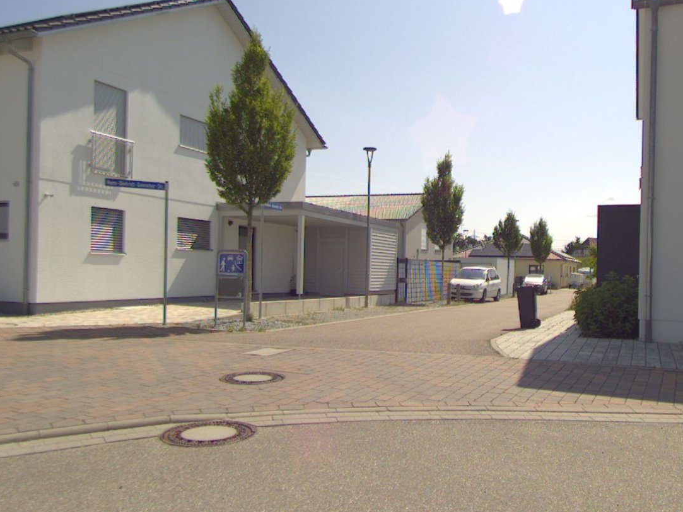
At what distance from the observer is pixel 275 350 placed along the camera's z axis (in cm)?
938

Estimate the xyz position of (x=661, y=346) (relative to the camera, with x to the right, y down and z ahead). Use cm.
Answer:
(524, 143, 967)

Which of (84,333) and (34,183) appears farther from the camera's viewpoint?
(34,183)

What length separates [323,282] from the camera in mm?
24263

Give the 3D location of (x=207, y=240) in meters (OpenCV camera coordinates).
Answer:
(-4.17, -0.45, 20.13)

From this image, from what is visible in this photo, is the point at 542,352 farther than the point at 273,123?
No

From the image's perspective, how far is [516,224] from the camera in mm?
40911

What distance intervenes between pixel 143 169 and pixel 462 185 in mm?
14988

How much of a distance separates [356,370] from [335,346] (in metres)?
2.18

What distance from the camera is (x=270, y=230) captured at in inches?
909

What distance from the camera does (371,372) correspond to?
760 cm

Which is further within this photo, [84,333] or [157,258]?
[157,258]

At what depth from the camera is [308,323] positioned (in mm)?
13893

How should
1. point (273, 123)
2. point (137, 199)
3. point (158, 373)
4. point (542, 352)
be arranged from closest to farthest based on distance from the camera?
point (158, 373), point (542, 352), point (273, 123), point (137, 199)

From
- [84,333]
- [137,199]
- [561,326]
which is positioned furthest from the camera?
[137,199]

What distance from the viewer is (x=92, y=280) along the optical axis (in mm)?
16276

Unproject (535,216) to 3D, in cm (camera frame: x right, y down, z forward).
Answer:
(1731, -340, 5385)

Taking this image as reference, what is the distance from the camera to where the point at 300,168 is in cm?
2491

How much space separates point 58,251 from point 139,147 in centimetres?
368

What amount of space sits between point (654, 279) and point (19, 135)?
14.0m

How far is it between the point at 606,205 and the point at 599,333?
438 cm

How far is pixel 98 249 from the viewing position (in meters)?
16.3

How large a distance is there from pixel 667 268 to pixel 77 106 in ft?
45.1
